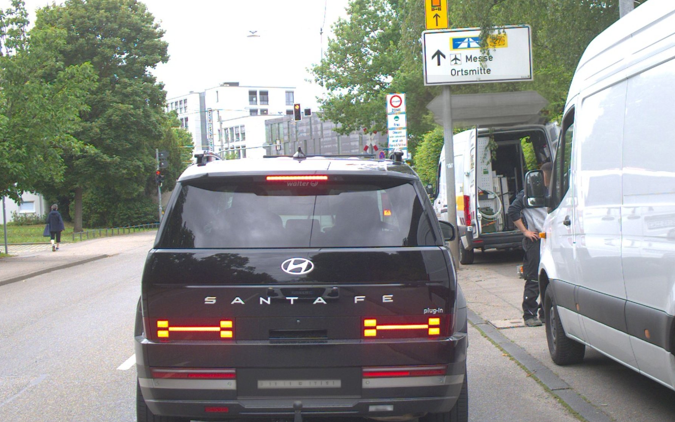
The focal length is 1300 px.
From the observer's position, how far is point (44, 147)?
36780 millimetres

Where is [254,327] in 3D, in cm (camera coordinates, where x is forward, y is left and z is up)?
(662, 42, -59)

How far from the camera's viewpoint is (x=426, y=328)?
6.75m

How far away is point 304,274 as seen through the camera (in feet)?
21.7

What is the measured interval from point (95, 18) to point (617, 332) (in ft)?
176

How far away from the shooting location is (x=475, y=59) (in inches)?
945

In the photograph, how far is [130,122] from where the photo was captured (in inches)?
2325

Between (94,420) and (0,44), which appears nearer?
(94,420)

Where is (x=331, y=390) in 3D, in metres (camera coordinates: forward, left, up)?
(6.80, 0.03, -0.93)

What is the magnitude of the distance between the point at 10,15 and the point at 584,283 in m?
29.4

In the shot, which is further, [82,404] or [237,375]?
[82,404]

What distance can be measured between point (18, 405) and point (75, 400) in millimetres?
480

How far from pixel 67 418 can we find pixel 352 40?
55.6 metres

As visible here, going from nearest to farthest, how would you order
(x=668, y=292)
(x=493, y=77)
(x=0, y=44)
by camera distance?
(x=668, y=292)
(x=493, y=77)
(x=0, y=44)

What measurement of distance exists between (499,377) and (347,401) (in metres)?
4.19

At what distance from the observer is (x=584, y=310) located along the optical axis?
9.62m

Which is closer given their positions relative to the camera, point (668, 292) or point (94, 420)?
point (668, 292)

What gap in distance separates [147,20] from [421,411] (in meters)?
55.2

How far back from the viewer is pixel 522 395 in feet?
32.1

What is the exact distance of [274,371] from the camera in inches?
263

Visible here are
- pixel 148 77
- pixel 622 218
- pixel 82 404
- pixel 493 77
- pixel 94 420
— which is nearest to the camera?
pixel 622 218

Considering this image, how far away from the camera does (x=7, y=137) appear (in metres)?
33.6

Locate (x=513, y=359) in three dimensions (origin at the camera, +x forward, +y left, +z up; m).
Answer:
(11.78, -1.59, -1.34)
